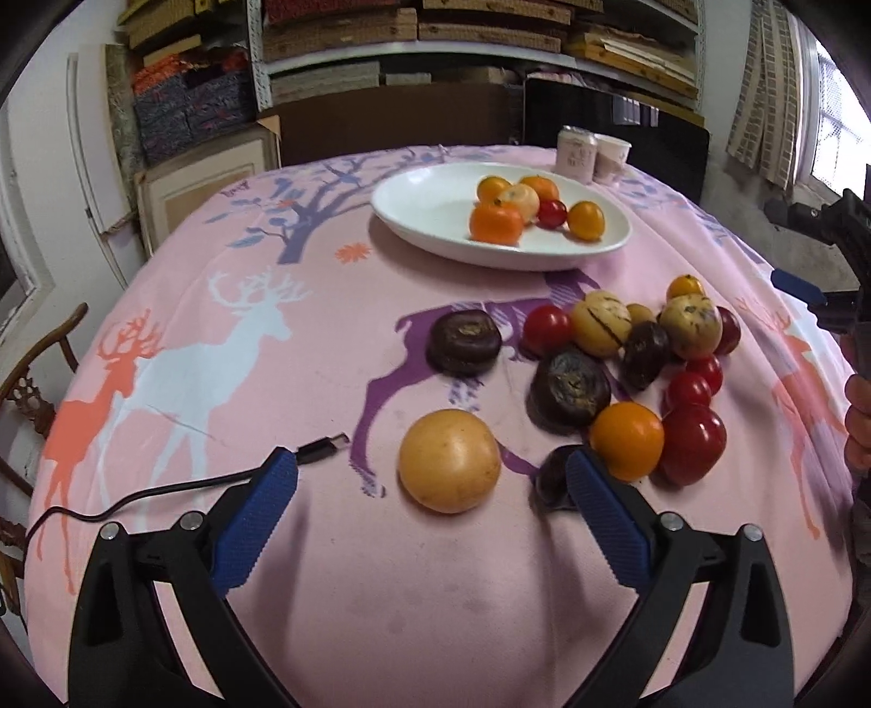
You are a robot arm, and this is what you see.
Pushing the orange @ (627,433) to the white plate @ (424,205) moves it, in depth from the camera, farther
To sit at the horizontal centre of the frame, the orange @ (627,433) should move left.
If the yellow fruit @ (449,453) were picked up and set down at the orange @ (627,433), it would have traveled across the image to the right.
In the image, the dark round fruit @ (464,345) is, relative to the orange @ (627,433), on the left.
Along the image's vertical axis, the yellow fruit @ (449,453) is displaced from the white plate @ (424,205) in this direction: down.
